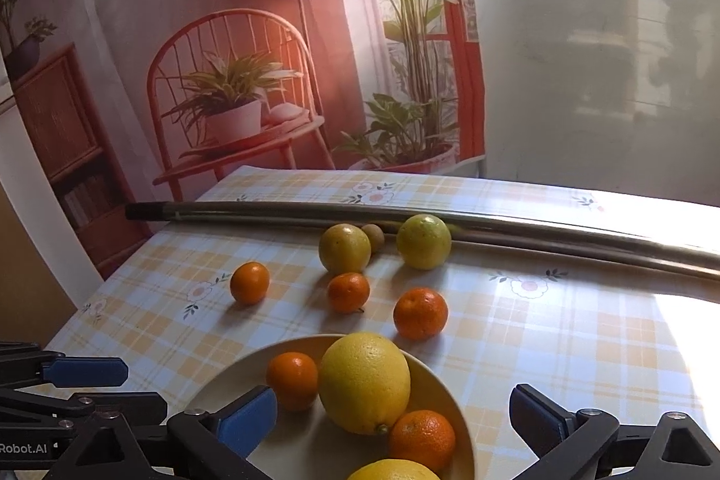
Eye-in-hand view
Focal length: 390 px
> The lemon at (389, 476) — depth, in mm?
163 mm.
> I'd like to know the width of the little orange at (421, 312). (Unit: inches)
1.5 in.
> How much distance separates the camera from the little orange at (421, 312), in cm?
26.9 cm.
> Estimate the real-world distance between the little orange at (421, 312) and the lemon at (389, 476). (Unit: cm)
12.9 cm.
